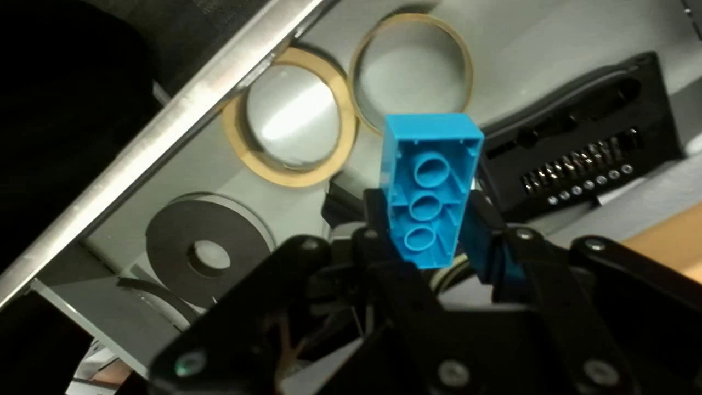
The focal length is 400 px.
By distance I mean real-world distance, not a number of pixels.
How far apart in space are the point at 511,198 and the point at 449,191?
0.175 meters

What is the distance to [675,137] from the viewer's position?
0.278 meters

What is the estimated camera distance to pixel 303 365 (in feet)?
1.149

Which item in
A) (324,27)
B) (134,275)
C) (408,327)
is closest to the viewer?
(408,327)

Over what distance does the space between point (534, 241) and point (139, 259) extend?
387 millimetres

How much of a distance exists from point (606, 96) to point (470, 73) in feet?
0.304

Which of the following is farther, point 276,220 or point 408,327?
point 276,220

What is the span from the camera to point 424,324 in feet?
0.258

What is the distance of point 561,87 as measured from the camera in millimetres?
288

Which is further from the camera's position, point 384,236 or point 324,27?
point 324,27

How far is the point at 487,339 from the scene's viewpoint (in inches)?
3.36

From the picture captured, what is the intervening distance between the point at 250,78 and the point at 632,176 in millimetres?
282

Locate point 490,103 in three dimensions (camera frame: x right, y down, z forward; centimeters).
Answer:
(10.2, -7.1, 29.9)

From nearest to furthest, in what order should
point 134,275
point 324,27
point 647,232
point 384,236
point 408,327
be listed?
1. point 408,327
2. point 384,236
3. point 647,232
4. point 324,27
5. point 134,275

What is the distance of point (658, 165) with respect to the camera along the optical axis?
285mm

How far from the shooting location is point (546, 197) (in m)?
0.303

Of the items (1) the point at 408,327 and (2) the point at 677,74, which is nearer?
(1) the point at 408,327

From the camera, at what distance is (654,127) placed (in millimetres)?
277

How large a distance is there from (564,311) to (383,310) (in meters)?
0.038

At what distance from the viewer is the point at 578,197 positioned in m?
0.300

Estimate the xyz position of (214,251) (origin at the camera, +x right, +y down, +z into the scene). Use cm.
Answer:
(-13.4, 5.0, 38.7)

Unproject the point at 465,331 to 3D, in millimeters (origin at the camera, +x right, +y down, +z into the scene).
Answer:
(24, 29, 87)

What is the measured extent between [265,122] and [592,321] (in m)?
0.285
